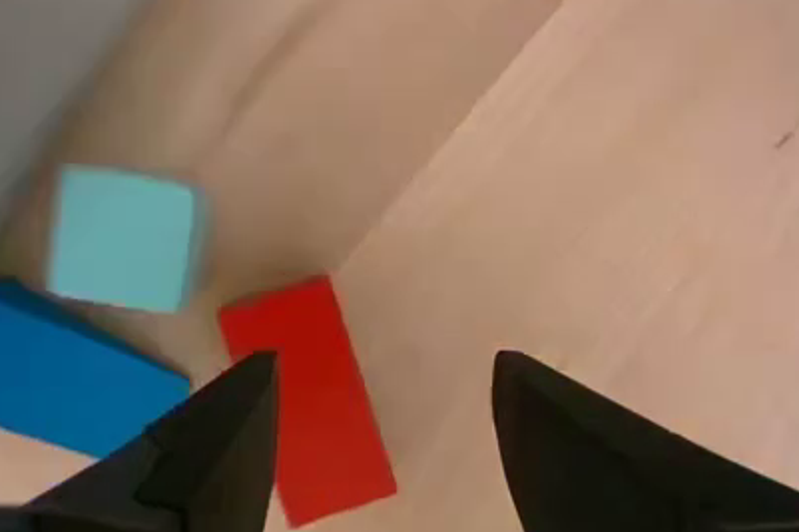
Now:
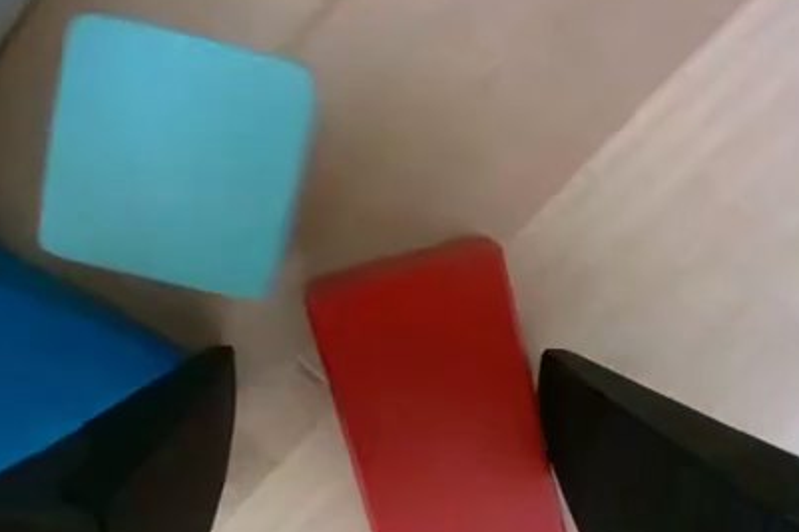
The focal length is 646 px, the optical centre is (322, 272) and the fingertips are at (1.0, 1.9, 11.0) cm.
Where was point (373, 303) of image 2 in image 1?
[252, 315]
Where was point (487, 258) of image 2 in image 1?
[322, 286]
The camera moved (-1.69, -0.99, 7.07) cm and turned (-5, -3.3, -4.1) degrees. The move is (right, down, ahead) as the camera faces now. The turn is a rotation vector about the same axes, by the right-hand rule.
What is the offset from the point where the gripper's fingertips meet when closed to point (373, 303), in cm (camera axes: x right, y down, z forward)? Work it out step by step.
Match in image 1: (252, 315)
Lens distortion: small
Corrected for the turn = (252, 315) rotated by (5, 3.3, 4.1) degrees = (289, 255)
Disparity in x = 289 - 373 = -84 px
Pixels from centre = 289 - 322 = -33 px
Depth = (focal length * move right - pixels from centre * move ahead) / disparity = (646 * (-1.69) - (-33) * 7.07) / (-84) = (-1091.74 - (-233.31)) / (-84) = -858.43 / (-84) = 10.2 cm
Right of the camera = (x - centre x) * depth / focal length = (373 - 322) * 10.2 / 646 = 0.8 cm
Down from the camera = (y - centre y) * depth / focal length = (303 - 272) * 10.2 / 646 = 0.5 cm
Offset = (right, down, depth) - fingertips = (0.8, 0.5, 10.2) - (1.0, 1.9, 11.0) = (-0.2, -1.4, -0.8) cm
Would the fingertips close on that exact spot? maybe
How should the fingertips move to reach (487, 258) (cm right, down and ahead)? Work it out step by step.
Match in image 1: (322, 286)
Lens distortion: small
Corrected for the turn = (322, 286) rotated by (5, 3.3, 4.1) degrees = (360, 231)
Disparity in x = 360 - 487 = -127 px
Pixels from centre = 360 - 322 = 38 px
Depth = (focal length * move right - pixels from centre * move ahead) / disparity = (646 * (-1.69) - 38 * 7.07) / (-127) = (-1091.74 - 268.66) / (-127) = -1360.4 / (-127) = 10.7 cm
Right of the camera = (x - centre x) * depth / focal length = (487 - 322) * 10.7 / 646 = 2.7 cm
Down from the camera = (y - centre y) * depth / focal length = (258 - 272) * 10.7 / 646 = -0.2 cm
Offset = (right, down, depth) - fingertips = (2.7, -0.2, 10.7) - (1.0, 1.9, 11.0) = (1.7, -2.1, -0.3) cm
Would the fingertips close on that exact spot? no
